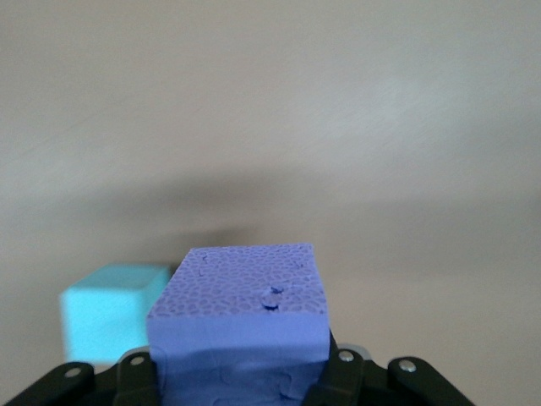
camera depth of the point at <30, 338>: 31.8 cm
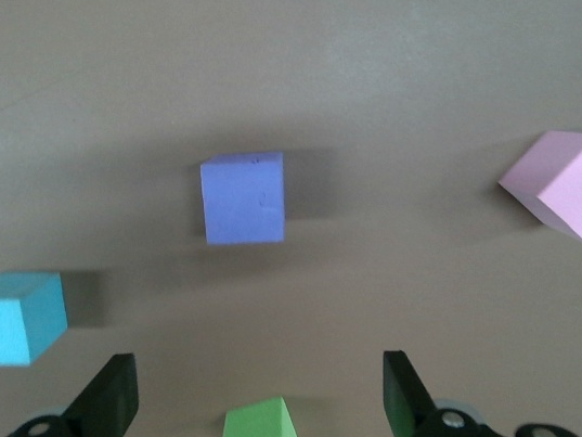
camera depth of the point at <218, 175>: 30.3 cm
